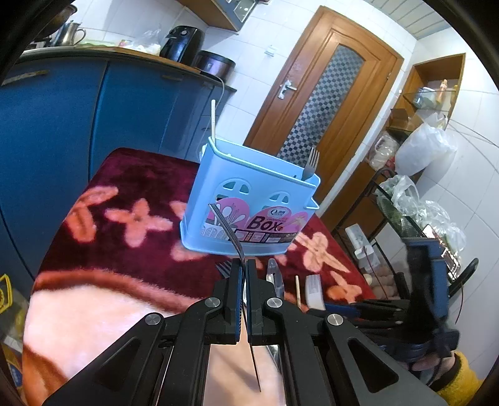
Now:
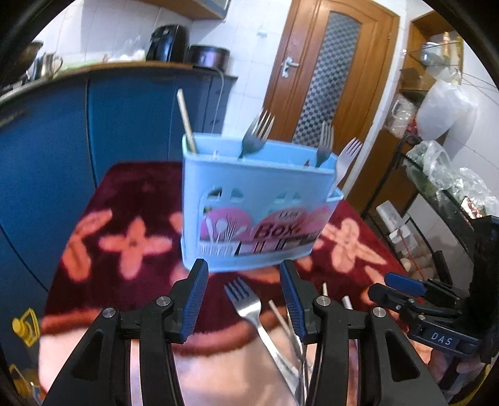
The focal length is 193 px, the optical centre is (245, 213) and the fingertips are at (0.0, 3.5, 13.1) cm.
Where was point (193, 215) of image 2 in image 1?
[207, 200]
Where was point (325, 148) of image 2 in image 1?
[310, 167]
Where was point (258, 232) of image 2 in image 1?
[251, 223]
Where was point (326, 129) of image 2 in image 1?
[314, 152]
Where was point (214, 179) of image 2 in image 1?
[231, 173]
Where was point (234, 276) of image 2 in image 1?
[224, 259]
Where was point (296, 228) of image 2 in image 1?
[279, 226]
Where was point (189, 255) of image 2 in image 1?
[190, 235]
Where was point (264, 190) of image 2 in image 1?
[264, 189]
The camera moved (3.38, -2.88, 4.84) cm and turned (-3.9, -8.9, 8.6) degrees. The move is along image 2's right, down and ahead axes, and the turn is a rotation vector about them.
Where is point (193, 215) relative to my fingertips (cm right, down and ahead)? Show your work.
In image 1: (207, 200)
Lens distortion: small
Without the rotation = (207, 200) rotated by (3.9, 8.9, -8.6) degrees = (235, 191)
Disparity in x = 235 − 193 = 42 px
Pixels from centre = 235 − 245 = -10 px
Depth = (focal length × move right − pixels from centre × move ahead) ÷ disparity = (193 × 3.38 − (-10) × 4.84) ÷ 42 = (652.34 − (-48.4)) ÷ 42 = 700.74 ÷ 42 = 16.7 cm
Right of the camera = (x − centre x) × depth ÷ focal length = (193 − 245) × 16.7 ÷ 193 = -4.5 cm
Down from the camera = (y − centre y) × depth ÷ focal length = (215 − 213) × 16.7 ÷ 193 = 0.2 cm
From the fingertips = (right, down, depth) − fingertips = (-4.5, 0.2, 16.7) − (0.0, 3.5, 13.1) = (-4.5, -3.3, 3.6) cm
Between the fingers? no
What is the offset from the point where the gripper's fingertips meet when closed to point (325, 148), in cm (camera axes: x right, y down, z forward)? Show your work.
In image 1: (310, 167)
Lens distortion: too large to triangulate
Depth ≈ 23.1 cm
Right of the camera ≈ 10.6 cm
Down from the camera ≈ -8.7 cm
From the fingertips = (right, down, depth) − fingertips = (10.6, -8.7, 23.1) − (0.0, 3.5, 13.1) = (10.6, -12.2, 10.0) cm
Between the fingers? no
